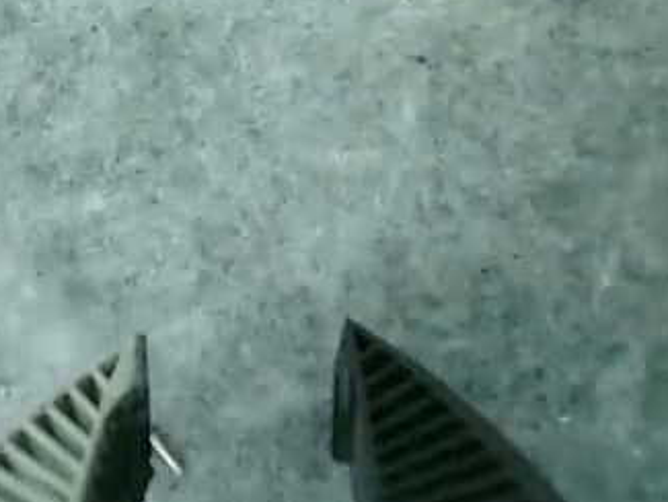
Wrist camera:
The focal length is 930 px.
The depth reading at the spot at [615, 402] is 6 inches.
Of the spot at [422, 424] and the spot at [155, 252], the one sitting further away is the spot at [155, 252].
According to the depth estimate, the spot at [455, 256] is 6 inches from the camera.
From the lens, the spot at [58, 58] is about 6 inches away.
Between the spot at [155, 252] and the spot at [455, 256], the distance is 2 inches.
